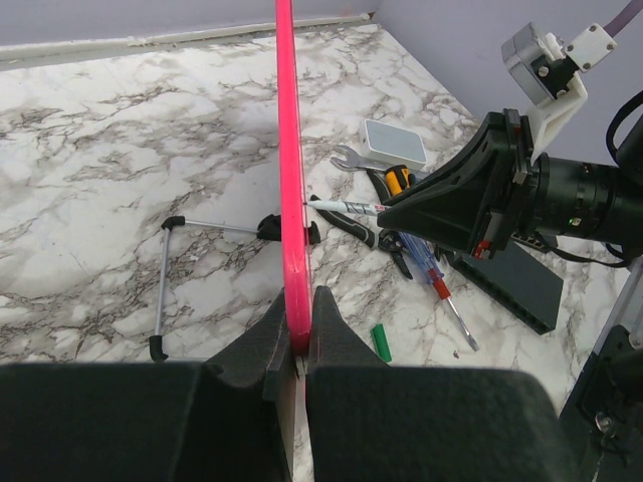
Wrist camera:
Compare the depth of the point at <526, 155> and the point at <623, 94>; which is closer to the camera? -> The point at <526, 155>.
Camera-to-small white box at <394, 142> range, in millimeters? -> 603 mm.
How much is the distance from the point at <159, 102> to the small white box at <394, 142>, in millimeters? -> 335 mm.
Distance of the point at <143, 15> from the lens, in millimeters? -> 543 mm.
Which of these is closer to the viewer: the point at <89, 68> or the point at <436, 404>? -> The point at <436, 404>.
